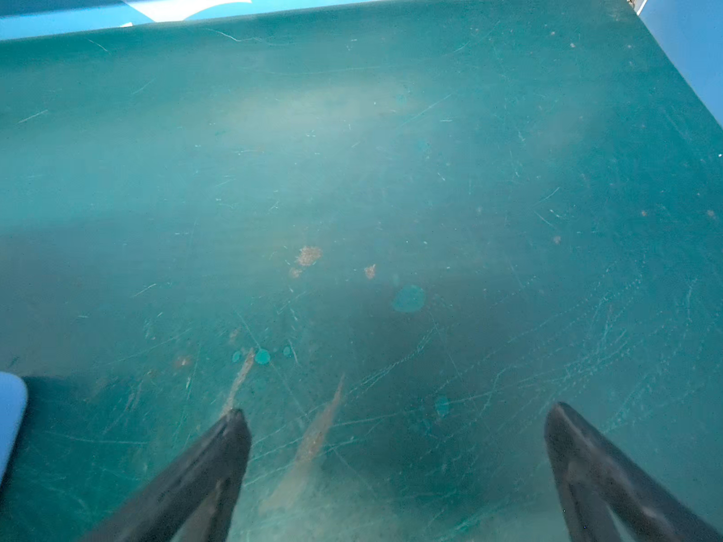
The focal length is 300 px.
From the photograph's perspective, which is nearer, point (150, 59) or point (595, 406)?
point (595, 406)

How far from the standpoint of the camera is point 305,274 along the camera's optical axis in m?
0.191

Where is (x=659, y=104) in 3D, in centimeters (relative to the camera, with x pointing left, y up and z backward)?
(-23.1, 12.1, -20.9)

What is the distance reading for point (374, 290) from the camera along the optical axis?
0.181 metres

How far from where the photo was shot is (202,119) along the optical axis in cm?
26.1

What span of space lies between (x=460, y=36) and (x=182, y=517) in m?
0.348

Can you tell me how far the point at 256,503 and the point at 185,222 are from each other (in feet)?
0.542

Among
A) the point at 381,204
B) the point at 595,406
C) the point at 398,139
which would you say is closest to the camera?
the point at 595,406

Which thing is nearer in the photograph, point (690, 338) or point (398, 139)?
point (690, 338)

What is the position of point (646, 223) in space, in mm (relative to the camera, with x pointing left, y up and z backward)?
(-179, 28, -173)

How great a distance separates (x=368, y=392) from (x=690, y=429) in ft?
0.499

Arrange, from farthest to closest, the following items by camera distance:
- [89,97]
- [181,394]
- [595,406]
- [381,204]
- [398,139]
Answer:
[89,97], [398,139], [381,204], [181,394], [595,406]

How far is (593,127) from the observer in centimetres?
20.7

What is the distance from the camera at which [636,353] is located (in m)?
0.146

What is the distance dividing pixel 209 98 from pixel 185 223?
12.2 centimetres

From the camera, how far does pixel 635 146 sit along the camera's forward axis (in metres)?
0.196

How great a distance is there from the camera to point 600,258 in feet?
0.552

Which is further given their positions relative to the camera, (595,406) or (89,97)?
(89,97)

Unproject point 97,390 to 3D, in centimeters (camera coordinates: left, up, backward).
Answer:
(14.0, -5.9, -18.0)

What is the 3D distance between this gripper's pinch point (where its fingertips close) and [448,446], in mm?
67

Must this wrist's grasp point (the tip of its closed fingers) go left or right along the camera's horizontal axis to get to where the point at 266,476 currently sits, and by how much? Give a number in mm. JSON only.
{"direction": "left", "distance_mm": 52}

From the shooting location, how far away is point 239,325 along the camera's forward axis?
0.184m

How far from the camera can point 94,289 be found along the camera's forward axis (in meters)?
0.206

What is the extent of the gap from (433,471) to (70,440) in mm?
182

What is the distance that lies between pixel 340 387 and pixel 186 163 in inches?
7.78

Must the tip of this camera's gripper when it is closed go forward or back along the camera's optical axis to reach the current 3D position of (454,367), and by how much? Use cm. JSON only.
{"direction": "forward", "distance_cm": 6.1}

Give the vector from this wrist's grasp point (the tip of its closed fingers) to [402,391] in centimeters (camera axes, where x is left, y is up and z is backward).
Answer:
(-1.4, -1.1, -6.1)
